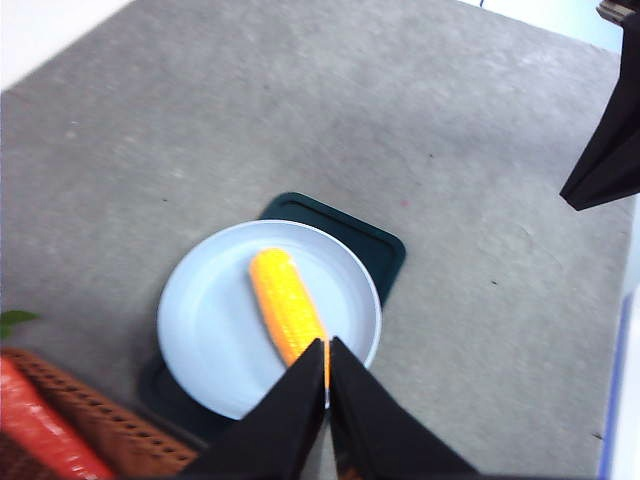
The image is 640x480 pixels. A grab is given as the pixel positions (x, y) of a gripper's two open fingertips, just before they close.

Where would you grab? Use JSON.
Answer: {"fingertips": [[251, 318], [315, 290]]}

